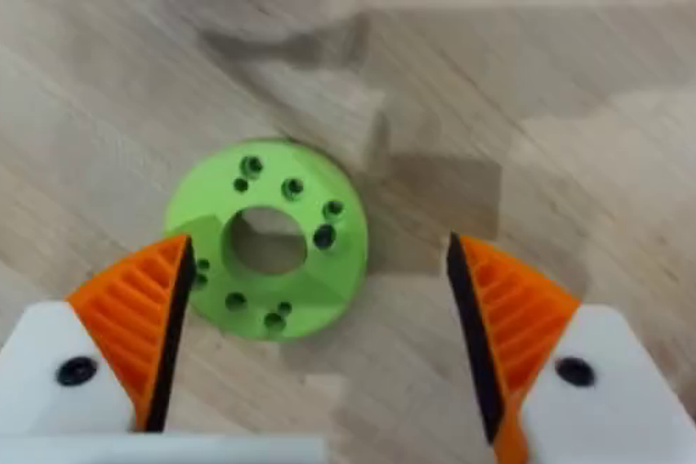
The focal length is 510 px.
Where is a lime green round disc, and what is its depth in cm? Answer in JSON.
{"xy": [276, 175], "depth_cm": 21.1}
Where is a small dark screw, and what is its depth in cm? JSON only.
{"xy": [77, 371], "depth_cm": 14.6}
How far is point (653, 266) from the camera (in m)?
0.23
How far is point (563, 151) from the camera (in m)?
0.22
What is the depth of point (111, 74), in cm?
22.5
